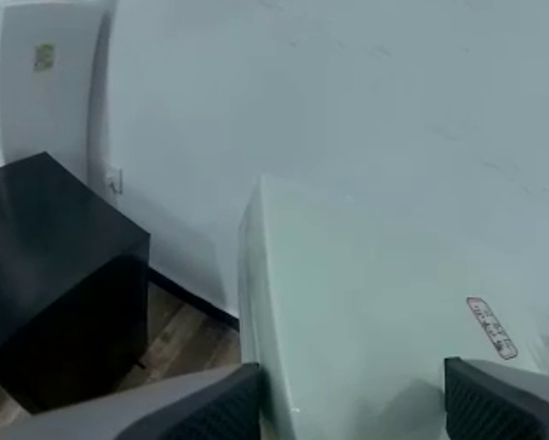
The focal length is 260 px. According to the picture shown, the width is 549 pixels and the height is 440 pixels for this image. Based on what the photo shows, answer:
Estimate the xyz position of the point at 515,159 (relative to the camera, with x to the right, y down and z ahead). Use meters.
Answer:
(0.469, -0.134, 0.374)

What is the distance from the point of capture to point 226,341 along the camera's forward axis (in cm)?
94.9

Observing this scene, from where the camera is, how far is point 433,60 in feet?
1.24

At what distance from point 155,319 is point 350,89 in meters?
0.97

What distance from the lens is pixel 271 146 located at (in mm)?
585

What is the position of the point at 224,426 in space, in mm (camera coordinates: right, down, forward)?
(-18, 58, 65)

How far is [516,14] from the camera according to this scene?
270 millimetres

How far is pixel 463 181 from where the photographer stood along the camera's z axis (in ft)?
1.45

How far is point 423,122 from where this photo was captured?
17.05 inches

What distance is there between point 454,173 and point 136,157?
834 mm

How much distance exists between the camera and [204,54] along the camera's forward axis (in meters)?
0.55

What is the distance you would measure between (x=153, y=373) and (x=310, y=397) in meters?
0.97

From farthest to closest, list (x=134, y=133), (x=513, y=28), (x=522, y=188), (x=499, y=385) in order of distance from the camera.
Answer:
(x=134, y=133) → (x=522, y=188) → (x=513, y=28) → (x=499, y=385)

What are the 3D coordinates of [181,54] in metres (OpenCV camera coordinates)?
(-0.232, -0.378, 0.575)

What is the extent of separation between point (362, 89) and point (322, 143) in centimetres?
13.7

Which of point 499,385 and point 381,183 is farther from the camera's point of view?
point 381,183

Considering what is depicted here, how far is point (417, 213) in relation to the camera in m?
0.51

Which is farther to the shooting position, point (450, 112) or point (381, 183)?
point (381, 183)

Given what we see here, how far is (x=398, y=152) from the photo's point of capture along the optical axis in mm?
476

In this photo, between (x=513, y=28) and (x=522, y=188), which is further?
(x=522, y=188)

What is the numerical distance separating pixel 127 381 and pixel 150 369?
0.09 m

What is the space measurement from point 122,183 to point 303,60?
26.54 inches

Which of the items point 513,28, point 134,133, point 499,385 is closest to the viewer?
point 499,385
